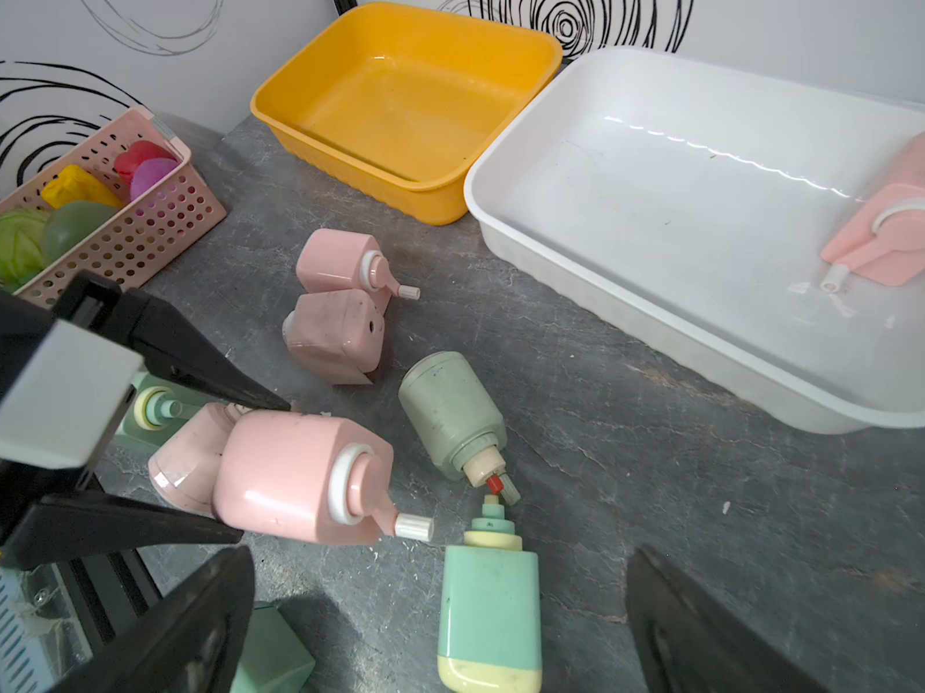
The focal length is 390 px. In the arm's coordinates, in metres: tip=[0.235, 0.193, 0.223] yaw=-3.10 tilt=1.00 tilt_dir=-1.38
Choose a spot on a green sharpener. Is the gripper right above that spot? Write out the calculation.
Green sharpener: pixel (489, 606)
Spot straight below the gripper: (495, 576)
Offset right in the picture: about -0.004 m
Offset up in the picture: about -0.013 m
Picture right, in the arm's axes = (cos(yaw), sin(yaw)) = (cos(-3.10), sin(-3.10)) = (-0.999, -0.042)
Picture up, in the arm's axes = (-sin(yaw), cos(yaw)) = (0.042, -0.999)
Move = offset right * picture right + offset up * picture up = -0.004 * (-0.999, -0.042) + (-0.013) * (0.042, -0.999) = (0.003, 0.013) m
Target = tip + move = (0.235, 0.193) + (0.003, 0.013) = (0.238, 0.206) m
Distance to move = sqrt(0.003^2 + 0.013^2) = 0.013 m
Lined up (within 0.02 m)? 0.013 < 0.02, so yes
